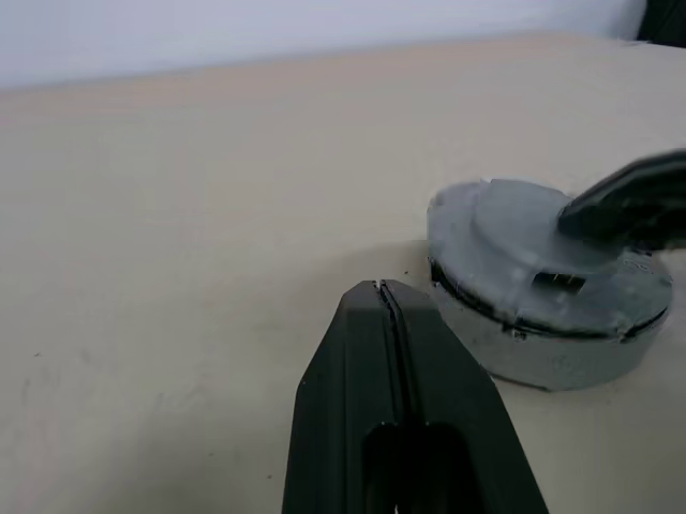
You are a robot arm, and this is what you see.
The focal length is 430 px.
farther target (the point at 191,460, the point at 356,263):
the point at 356,263
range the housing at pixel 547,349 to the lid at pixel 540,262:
1.2 inches
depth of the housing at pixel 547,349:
5.5 inches
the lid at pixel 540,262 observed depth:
5.7 inches
